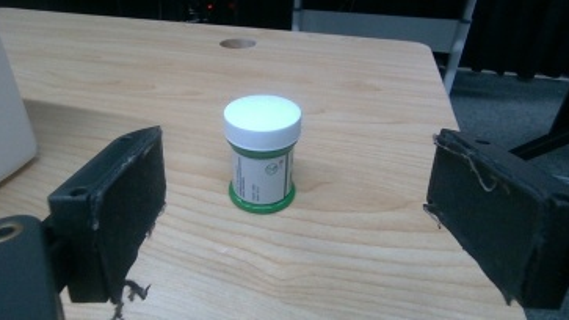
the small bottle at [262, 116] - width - 3.1 cm
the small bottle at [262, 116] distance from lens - 16.9 cm
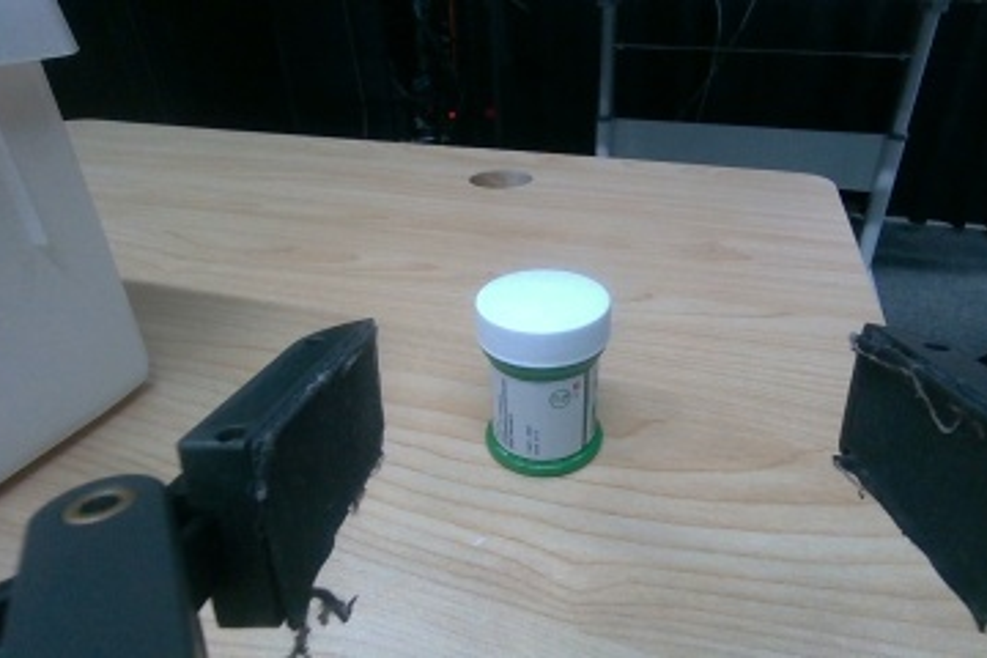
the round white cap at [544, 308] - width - 3.7 cm
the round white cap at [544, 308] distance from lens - 16.9 cm
